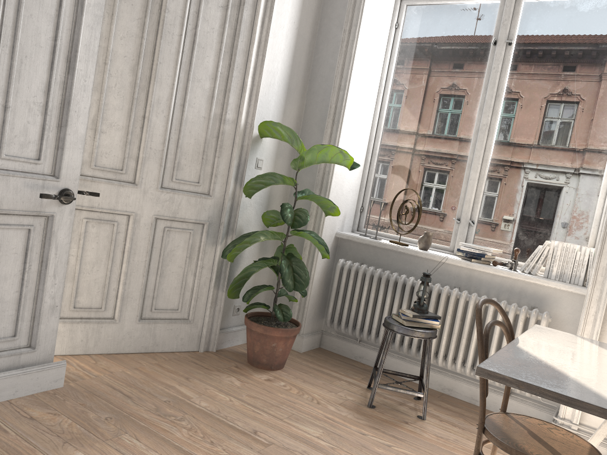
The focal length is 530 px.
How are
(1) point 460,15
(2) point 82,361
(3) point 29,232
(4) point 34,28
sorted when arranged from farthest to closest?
(1) point 460,15 → (2) point 82,361 → (3) point 29,232 → (4) point 34,28

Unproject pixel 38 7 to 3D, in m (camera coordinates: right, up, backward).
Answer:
(-1.17, 0.99, -2.32)

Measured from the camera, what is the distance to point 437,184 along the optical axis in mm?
3993

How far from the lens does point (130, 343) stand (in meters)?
3.34

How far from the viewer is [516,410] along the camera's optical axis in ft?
11.2

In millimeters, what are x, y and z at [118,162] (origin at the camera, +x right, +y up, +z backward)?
(-1102, 418, -3136)

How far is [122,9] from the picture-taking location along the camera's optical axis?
118 inches

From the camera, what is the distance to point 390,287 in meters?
3.73

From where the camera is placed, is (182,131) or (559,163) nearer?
(182,131)

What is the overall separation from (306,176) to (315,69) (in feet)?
2.68

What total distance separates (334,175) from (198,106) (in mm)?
1129

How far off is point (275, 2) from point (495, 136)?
1.80m

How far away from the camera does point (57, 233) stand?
259cm

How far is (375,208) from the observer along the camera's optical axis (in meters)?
4.27

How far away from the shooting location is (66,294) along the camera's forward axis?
310cm

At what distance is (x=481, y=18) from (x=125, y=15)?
2.49 m

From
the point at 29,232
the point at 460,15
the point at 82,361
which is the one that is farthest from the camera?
the point at 460,15

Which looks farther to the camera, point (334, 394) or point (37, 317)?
point (334, 394)

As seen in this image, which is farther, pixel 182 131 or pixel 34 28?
pixel 182 131

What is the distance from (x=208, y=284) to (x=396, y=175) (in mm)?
1711

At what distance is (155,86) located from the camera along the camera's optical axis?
10.4ft

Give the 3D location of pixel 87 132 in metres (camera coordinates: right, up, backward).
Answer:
(-1.24, 0.57, -3.01)

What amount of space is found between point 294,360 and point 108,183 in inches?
69.6
